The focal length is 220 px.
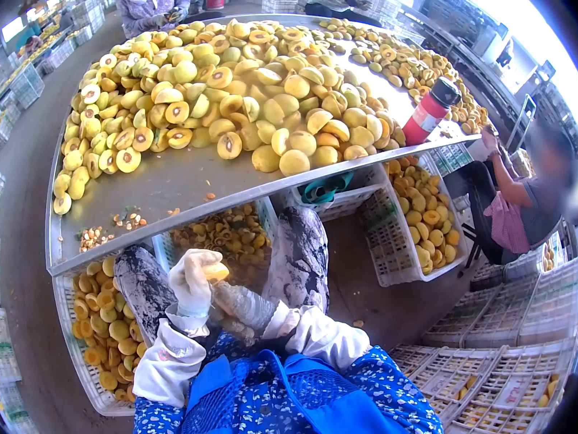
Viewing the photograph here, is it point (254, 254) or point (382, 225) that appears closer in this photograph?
point (254, 254)

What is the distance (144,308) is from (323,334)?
36.3cm

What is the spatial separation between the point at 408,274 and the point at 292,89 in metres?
0.68

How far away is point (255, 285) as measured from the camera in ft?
2.13

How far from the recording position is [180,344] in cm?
26.5

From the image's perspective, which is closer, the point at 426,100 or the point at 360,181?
the point at 426,100

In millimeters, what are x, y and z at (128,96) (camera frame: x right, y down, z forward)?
(-436, -345, 428)

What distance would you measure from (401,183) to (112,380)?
126.0cm

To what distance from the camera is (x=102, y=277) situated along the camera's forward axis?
490 mm

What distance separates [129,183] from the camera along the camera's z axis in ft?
1.44

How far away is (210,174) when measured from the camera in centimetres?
47.6

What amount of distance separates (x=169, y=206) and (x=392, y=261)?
2.500ft

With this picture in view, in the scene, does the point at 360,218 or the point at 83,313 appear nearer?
the point at 83,313

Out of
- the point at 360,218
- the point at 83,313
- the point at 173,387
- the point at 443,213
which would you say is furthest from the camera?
the point at 360,218

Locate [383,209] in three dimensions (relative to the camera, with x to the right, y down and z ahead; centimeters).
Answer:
(35.7, -3.1, 78.2)

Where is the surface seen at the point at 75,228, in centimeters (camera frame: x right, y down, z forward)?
(-53.7, 2.2, 36.2)

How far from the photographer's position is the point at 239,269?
63.7 centimetres

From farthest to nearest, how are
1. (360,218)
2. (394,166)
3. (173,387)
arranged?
(360,218)
(394,166)
(173,387)

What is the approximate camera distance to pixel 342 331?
0.34 meters

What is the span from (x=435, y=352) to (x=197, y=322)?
2.537 feet

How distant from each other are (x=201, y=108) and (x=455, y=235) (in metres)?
0.95

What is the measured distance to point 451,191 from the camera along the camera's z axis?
826 millimetres

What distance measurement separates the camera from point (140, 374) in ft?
0.74
